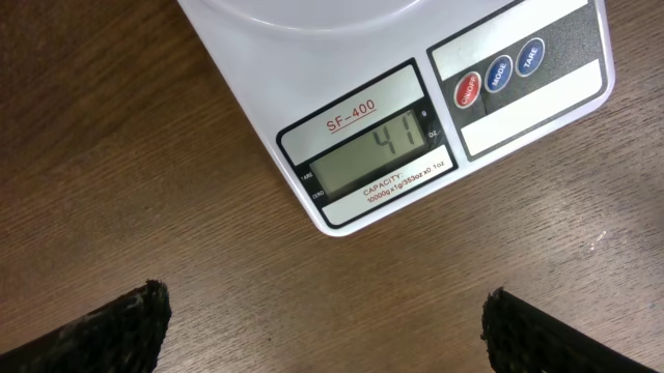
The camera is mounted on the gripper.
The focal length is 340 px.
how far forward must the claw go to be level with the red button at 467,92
3.1 in

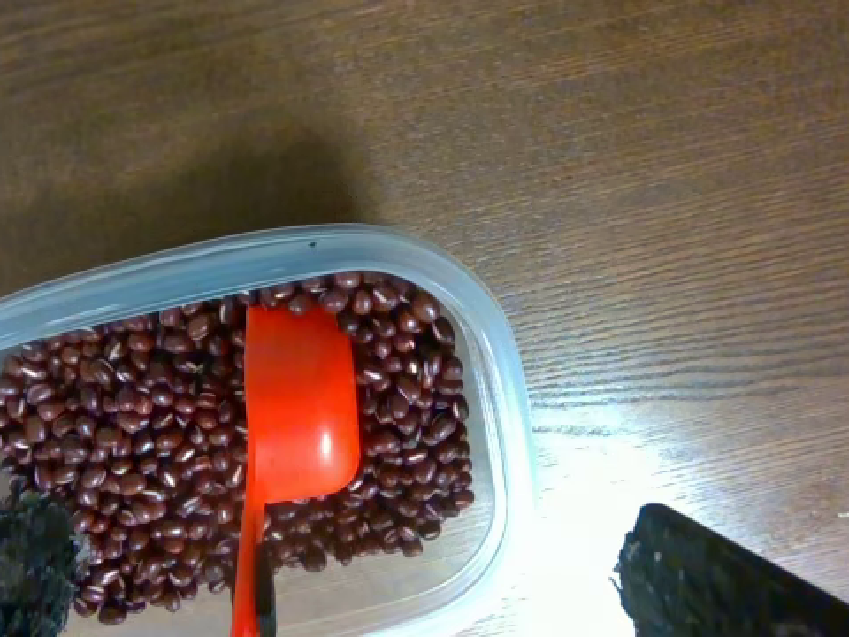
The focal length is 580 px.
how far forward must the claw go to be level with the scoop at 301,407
2.0 in

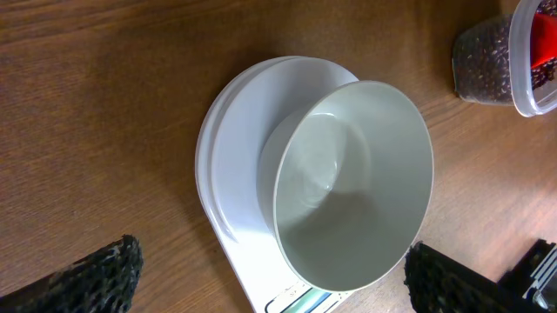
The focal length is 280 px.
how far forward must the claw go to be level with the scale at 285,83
4.3 in

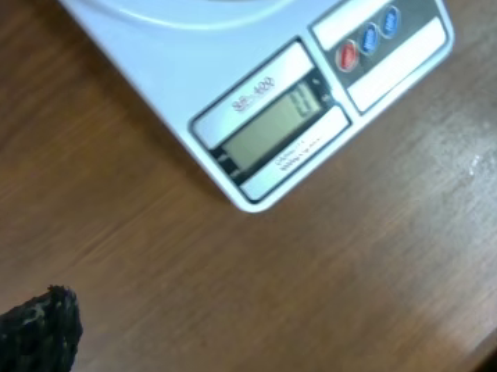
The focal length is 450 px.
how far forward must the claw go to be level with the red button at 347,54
6.2 in

